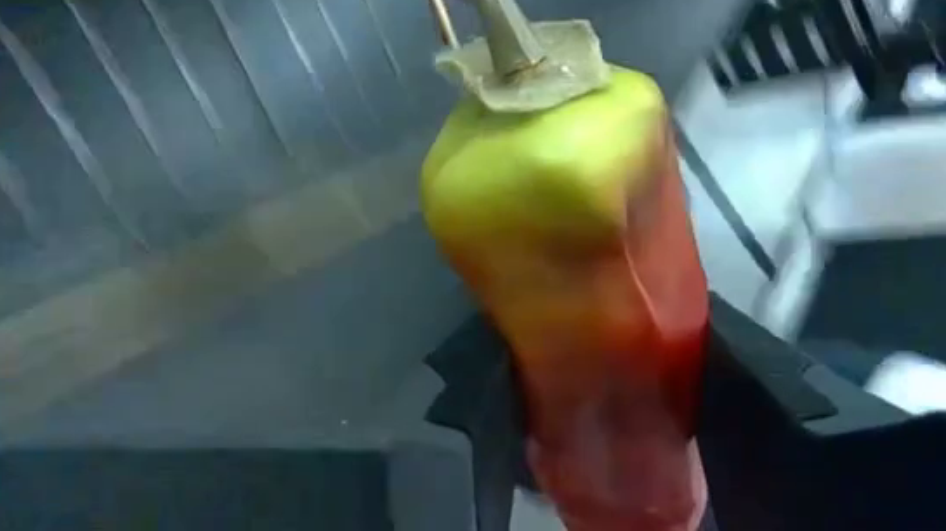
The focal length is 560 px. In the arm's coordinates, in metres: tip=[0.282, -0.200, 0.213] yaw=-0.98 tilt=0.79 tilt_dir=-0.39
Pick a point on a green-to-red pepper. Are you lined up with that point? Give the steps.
Green-to-red pepper: at (573, 236)
Spot straight below the gripper: (285, 281)
Offset right in the image: about -0.029 m, after correcting for the viewing angle (in raw pixels, the point is right of the landing spot)
Offset up in the image: about 0.016 m
Image right, in the arm's axes = (cos(yaw), sin(yaw)) = (cos(-0.98), sin(-0.98)) = (0.557, -0.830)
Image up, in the arm's axes = (-sin(yaw), cos(yaw)) = (0.830, 0.557)
Move = offset right * image right + offset up * image up = -0.029 * (0.557, -0.830) + 0.016 * (0.830, 0.557) = (-0.003, 0.033) m
New position = tip + move = (0.282, -0.200) + (-0.003, 0.033) = (0.279, -0.167) m
Length of the move = sqrt((-0.003)^2 + 0.033^2) = 0.033 m
Lined up (within 0.02 m)? 0.033 >= 0.02, so no
